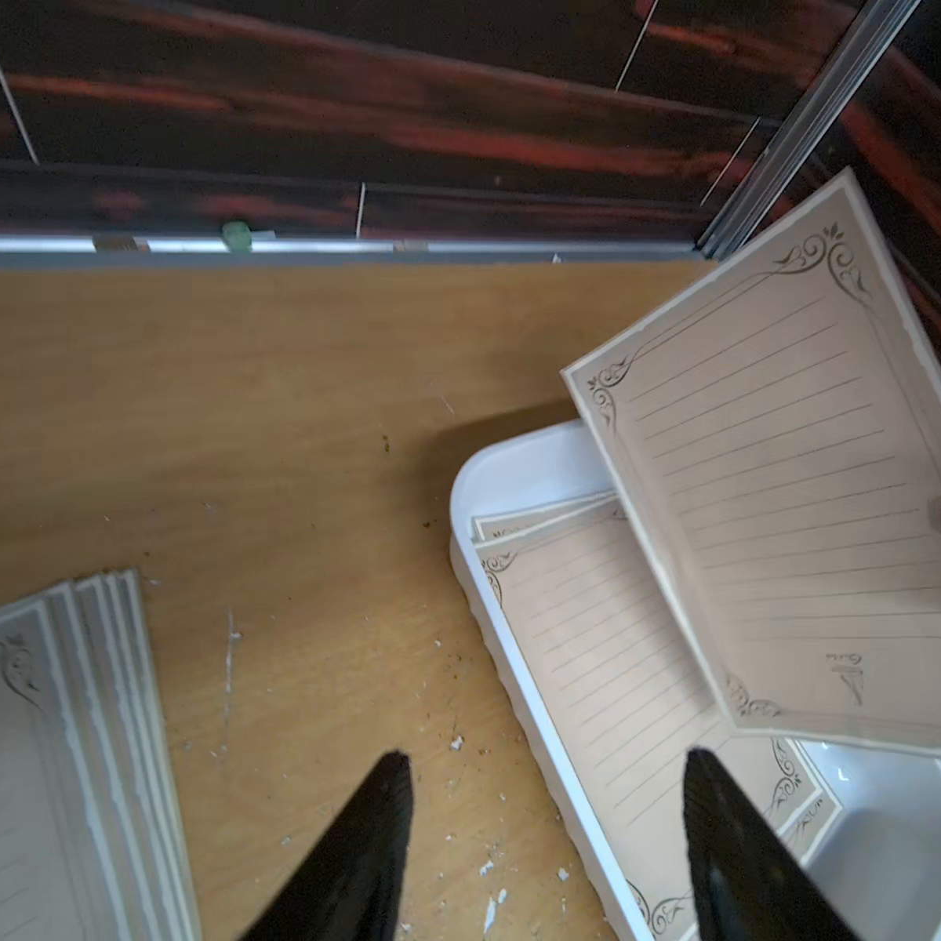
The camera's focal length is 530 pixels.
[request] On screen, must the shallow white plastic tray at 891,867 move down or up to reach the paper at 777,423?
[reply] up
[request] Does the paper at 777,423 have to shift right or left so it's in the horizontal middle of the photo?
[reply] left
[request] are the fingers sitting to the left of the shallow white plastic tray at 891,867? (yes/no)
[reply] yes
